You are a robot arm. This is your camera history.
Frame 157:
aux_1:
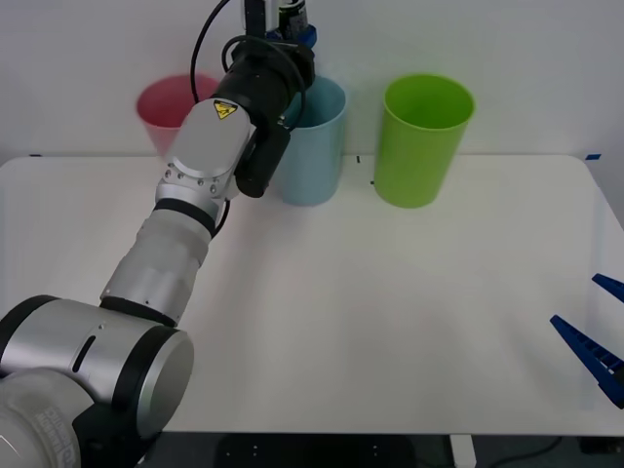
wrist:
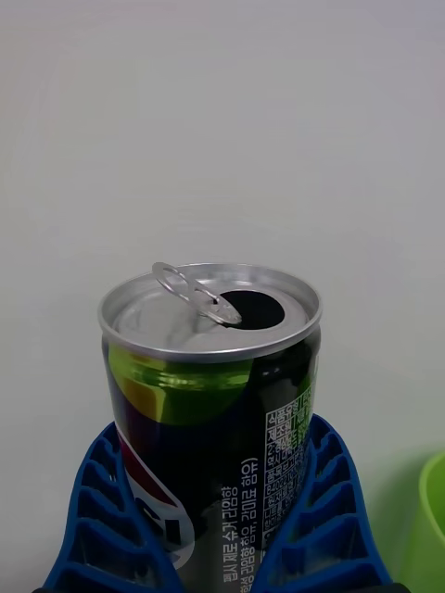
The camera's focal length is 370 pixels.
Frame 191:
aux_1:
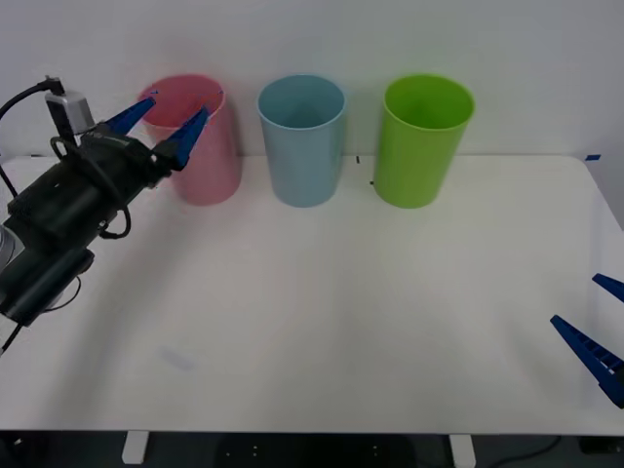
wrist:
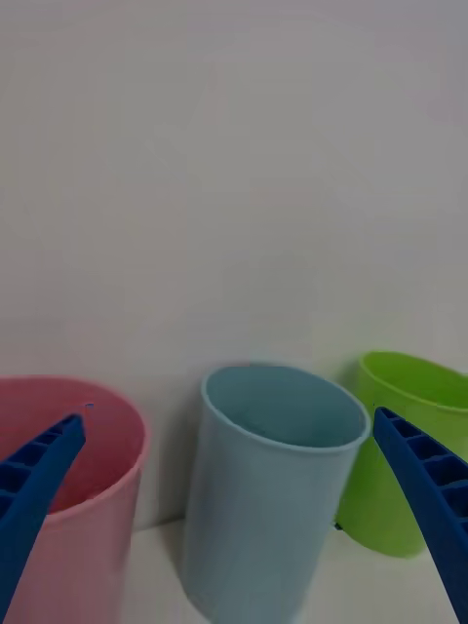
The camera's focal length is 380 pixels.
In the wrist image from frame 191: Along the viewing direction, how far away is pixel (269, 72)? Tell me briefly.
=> 35.6 cm or so.
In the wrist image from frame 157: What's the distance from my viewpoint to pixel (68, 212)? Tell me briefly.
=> I'd estimate 16.9 cm.
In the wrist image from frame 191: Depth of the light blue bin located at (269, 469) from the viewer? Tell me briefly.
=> Depth: 31.3 cm.
